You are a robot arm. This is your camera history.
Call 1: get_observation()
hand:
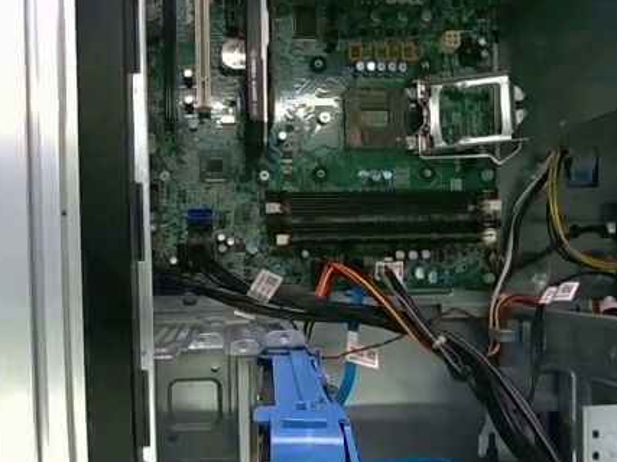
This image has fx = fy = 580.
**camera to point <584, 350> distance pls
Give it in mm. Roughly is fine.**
316

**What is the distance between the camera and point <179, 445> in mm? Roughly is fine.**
382

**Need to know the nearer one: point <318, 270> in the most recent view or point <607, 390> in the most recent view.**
point <607, 390> in the most recent view

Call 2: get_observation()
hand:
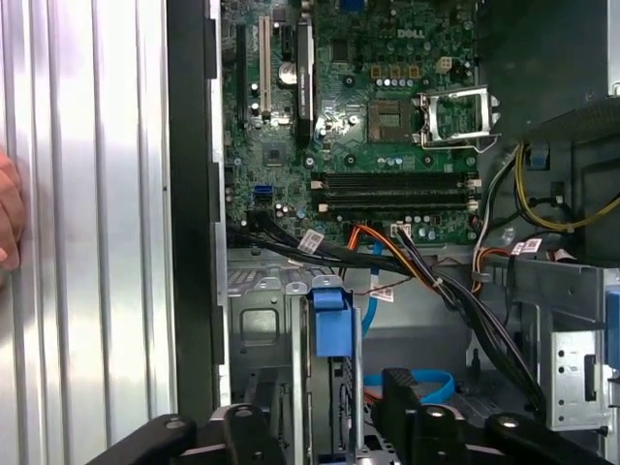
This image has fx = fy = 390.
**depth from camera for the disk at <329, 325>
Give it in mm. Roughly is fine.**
221

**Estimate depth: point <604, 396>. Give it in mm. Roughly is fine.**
232

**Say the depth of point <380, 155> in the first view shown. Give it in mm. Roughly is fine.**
405

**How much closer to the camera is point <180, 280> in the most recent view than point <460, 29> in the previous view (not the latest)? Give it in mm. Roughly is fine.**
221

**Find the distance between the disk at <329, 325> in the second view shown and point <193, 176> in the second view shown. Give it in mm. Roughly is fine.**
111

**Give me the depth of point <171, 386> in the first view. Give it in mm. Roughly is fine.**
384

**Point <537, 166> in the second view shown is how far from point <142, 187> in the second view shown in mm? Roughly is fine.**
392

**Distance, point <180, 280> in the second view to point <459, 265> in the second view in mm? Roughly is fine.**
283

